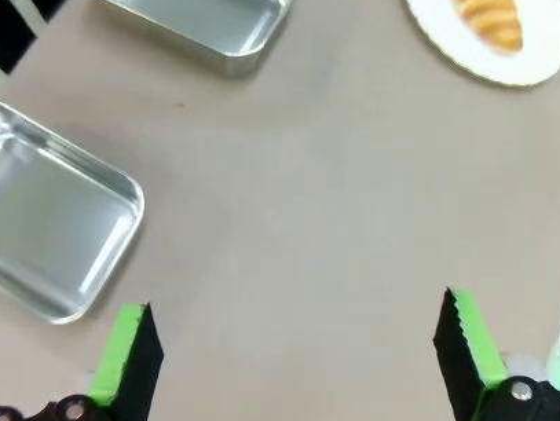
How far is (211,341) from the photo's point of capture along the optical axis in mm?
398

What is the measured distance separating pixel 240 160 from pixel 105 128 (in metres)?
0.126

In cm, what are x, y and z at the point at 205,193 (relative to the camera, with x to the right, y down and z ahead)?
(-6.4, -1.5, 42.6)

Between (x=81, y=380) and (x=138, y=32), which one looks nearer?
(x=81, y=380)

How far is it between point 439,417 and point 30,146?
438 mm

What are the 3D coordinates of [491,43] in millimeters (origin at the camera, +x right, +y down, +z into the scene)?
(233, -179, 490)

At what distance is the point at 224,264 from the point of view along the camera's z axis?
0.414m

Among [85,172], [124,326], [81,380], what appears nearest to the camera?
[124,326]

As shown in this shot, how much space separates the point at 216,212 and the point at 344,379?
0.587ft

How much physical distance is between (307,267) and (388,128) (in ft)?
0.506

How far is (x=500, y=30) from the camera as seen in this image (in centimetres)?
47.8

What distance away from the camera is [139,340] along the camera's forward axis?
4.94 inches

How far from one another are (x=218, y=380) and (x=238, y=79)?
27.0 cm

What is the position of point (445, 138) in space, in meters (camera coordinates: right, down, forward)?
(0.163, -0.069, 0.469)

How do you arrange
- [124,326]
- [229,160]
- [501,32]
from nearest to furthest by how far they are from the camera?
1. [124,326]
2. [229,160]
3. [501,32]

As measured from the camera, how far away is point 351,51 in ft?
1.567

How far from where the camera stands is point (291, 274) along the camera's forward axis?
0.419m

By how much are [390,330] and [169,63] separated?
316mm

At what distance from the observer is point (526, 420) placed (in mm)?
85

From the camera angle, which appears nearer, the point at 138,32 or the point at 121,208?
the point at 121,208

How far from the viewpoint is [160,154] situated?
1.406 feet

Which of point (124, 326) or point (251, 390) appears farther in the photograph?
point (251, 390)

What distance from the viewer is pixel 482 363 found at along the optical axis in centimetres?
10.6
